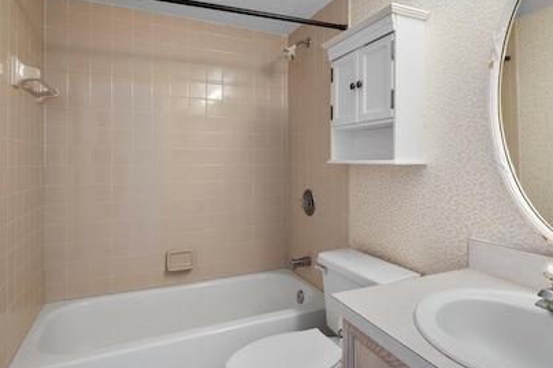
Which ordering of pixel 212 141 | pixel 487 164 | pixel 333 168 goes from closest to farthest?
1. pixel 487 164
2. pixel 333 168
3. pixel 212 141

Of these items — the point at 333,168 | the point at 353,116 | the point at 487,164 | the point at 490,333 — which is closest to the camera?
the point at 490,333

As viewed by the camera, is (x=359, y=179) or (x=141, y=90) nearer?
(x=359, y=179)

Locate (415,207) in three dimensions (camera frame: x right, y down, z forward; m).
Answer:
(0.61, 0.10, 1.46)

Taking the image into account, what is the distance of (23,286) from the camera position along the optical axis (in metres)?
1.78

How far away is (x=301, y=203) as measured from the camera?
2491 millimetres

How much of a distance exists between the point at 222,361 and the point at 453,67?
1746mm

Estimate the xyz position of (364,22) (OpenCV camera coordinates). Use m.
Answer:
(0.39, -0.70, 1.42)

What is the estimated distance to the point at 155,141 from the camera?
2.39 metres

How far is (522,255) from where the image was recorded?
100 centimetres

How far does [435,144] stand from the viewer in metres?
1.34

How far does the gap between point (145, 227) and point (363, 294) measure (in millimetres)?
1796

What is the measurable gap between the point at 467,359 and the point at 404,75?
1.07 meters

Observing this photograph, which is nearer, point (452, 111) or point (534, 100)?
point (534, 100)

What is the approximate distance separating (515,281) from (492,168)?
0.36m

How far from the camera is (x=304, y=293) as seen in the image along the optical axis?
91.8 inches

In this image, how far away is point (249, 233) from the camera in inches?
105

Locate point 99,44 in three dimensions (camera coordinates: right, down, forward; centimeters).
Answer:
(-111, -90, 224)

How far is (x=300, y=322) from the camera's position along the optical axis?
1979 millimetres

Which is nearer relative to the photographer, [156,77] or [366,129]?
[366,129]

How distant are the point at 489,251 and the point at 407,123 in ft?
1.87

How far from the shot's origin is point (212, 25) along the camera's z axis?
8.12ft

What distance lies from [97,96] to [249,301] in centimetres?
173
